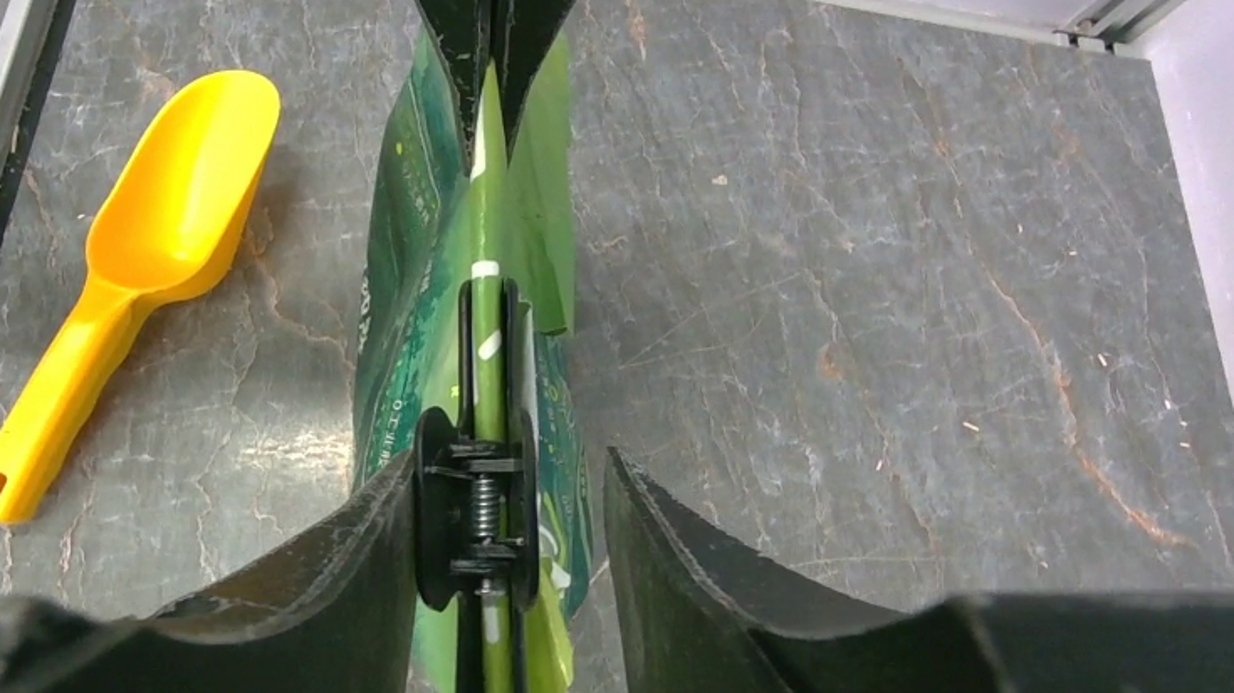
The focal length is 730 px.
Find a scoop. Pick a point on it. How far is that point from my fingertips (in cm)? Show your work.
Where the fingertips would meet: pixel (514, 468), depth: about 14.9 cm
Scoop: pixel (163, 237), depth: about 33.4 cm
Forward = object depth - fingertip depth = 33.4 - 14.9 = 18.5 cm
Right of the fingertips: about -16.6 cm
Down from the fingertips: about -8.5 cm
Total distance = sqrt(forward^2 + right^2 + down^2) = sqrt(18.5^2 + (-16.6)^2 + (-8.5)^2) = 26.3 cm
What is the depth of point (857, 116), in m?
0.46
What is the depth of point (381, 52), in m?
0.42
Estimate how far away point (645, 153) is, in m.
0.43
